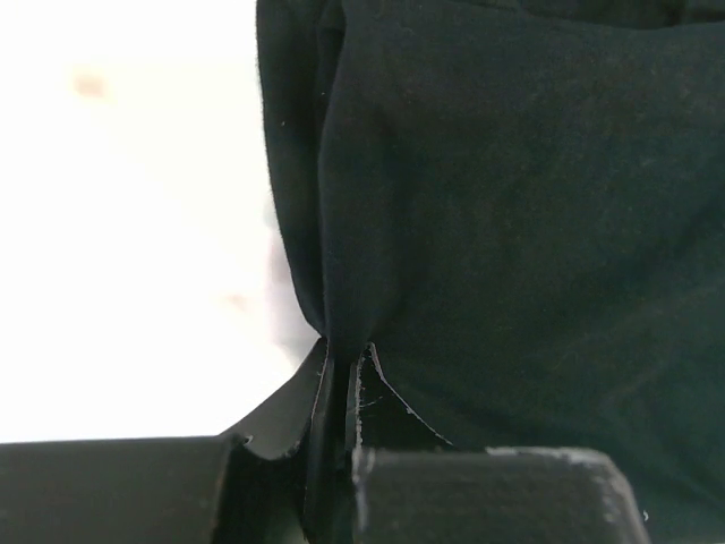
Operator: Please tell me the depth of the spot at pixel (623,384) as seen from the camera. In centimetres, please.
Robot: 16.5cm
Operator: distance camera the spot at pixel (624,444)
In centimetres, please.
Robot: 17.7cm
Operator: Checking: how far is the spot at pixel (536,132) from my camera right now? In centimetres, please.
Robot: 12.7cm
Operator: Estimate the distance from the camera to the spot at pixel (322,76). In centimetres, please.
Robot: 11.6cm
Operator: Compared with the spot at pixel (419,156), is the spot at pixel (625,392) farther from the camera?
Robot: yes
